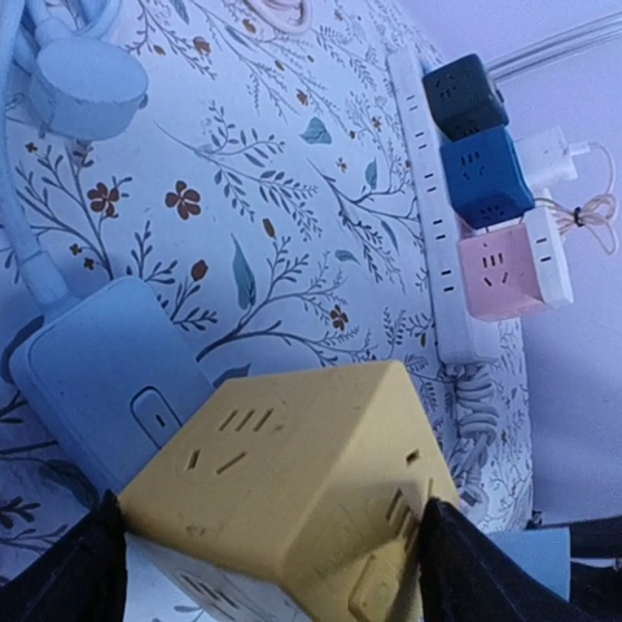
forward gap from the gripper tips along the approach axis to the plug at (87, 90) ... 0.06m
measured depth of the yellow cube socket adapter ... 0.07m
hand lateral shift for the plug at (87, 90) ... Left 0.05m
